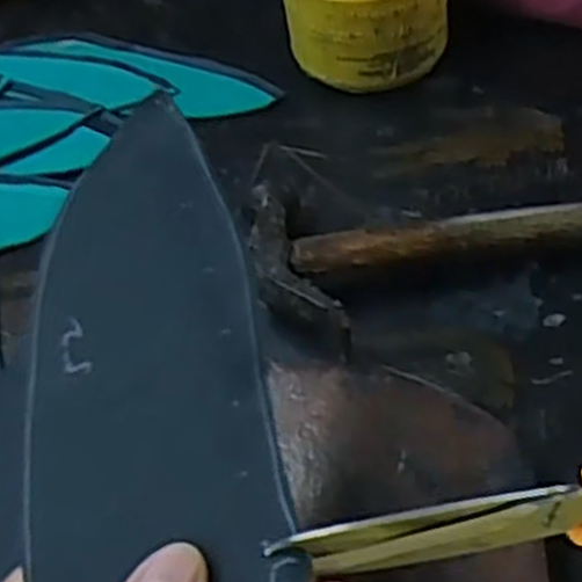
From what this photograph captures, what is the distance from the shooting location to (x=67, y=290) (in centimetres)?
29.1

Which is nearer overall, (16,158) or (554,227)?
(554,227)

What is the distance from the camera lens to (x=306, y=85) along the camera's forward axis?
1.846 feet

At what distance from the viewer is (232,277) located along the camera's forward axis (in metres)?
0.291

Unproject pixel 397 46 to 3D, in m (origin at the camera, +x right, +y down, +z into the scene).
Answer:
(0.060, -0.140, 0.519)

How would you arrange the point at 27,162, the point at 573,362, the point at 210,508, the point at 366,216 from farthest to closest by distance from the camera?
the point at 27,162 > the point at 366,216 > the point at 573,362 > the point at 210,508

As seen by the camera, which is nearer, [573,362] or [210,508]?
[210,508]

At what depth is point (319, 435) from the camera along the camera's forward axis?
38.2cm

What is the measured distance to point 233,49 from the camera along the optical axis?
601mm

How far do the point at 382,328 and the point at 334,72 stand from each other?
0.182 metres

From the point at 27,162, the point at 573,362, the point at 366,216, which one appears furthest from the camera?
the point at 27,162

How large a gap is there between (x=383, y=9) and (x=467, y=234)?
152 mm

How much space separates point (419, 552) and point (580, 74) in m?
0.371

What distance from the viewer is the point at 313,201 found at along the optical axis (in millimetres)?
500

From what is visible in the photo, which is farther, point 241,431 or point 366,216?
point 366,216

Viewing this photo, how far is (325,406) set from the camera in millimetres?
390

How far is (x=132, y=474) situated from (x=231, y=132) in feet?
1.024

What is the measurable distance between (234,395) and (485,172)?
0.266 meters

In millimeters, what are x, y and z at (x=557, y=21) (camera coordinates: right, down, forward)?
(166, -170, 555)

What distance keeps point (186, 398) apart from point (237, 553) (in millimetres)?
46

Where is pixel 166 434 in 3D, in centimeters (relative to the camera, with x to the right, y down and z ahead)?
(-3.3, 3.9, 26.9)

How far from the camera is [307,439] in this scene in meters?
0.382

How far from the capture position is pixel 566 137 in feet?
1.634
